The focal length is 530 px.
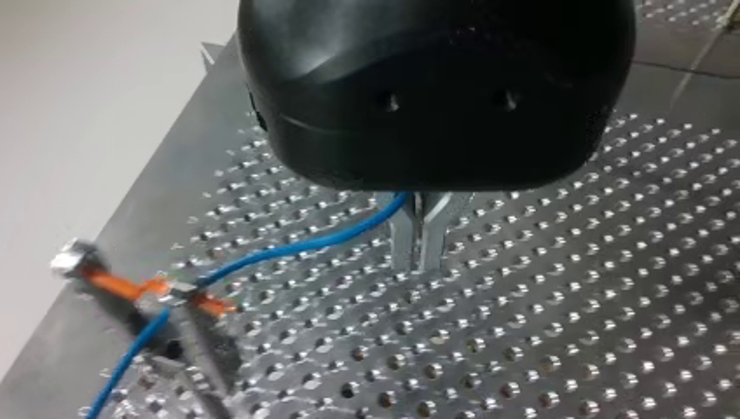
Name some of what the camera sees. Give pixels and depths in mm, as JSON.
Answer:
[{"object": "orange clip", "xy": [131, 288], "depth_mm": 120}]

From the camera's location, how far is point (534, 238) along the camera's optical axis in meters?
0.330

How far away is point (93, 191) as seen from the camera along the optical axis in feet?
1.131

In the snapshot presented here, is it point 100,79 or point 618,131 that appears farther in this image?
point 100,79

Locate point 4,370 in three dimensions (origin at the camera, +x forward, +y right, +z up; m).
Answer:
(0.273, -0.191, -0.077)

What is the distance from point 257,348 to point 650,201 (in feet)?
0.870

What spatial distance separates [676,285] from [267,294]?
0.791ft

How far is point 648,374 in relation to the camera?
0.281m

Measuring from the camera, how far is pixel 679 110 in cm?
40.5

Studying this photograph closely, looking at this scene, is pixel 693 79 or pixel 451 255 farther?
pixel 693 79

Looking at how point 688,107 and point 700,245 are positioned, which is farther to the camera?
point 688,107

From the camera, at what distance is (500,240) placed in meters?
0.328

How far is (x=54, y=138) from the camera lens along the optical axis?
372 millimetres

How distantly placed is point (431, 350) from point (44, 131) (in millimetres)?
308

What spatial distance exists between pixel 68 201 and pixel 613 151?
0.367m

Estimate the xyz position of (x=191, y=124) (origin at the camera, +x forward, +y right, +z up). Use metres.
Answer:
(0.380, -0.131, 0.069)

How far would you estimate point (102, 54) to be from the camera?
1.415ft

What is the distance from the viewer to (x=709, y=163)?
14.69 inches
